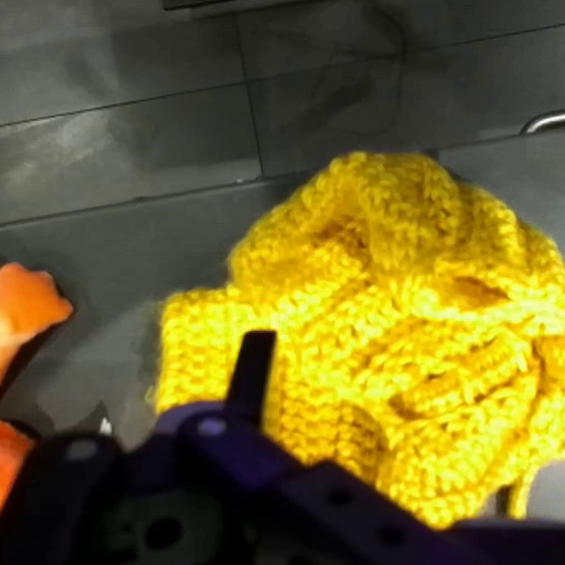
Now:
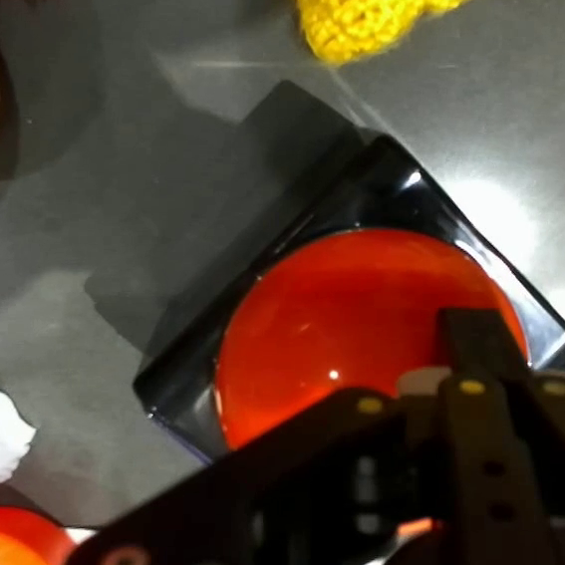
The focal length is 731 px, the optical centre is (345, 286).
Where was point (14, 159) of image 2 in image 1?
out of view
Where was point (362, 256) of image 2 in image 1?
out of view
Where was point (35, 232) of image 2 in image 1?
out of view
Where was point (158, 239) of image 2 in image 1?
out of view
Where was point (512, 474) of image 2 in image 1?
on the gripper
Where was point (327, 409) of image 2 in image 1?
on the gripper
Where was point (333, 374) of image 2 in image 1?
out of view
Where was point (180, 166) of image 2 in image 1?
out of view
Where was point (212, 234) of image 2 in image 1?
out of view
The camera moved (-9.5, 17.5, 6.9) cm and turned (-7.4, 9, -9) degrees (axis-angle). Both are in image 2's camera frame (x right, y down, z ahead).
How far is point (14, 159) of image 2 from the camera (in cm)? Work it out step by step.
In image 1: out of view, so can't triangulate
Estimated depth ≈ 26.6 cm
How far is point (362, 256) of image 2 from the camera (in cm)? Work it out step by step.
In image 1: out of view, so can't triangulate
Estimated depth ≈ 19.1 cm
